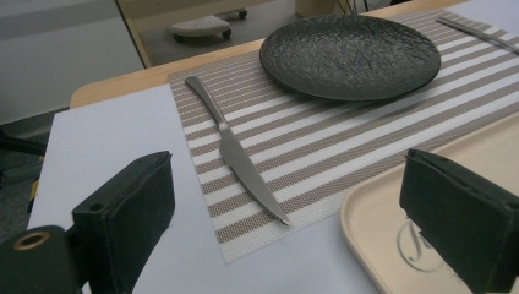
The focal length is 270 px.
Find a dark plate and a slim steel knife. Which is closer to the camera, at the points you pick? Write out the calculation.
Dark plate: at (351, 55), depth ~ 33.6 cm
Slim steel knife: at (241, 161), depth ~ 23.6 cm
Comparison: 23.6 < 33.6
Answer: slim steel knife
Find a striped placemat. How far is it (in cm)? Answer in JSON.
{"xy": [343, 130], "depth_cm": 25.6}
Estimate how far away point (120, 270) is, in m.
0.063
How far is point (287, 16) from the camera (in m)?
2.009
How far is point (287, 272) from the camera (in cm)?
17.2
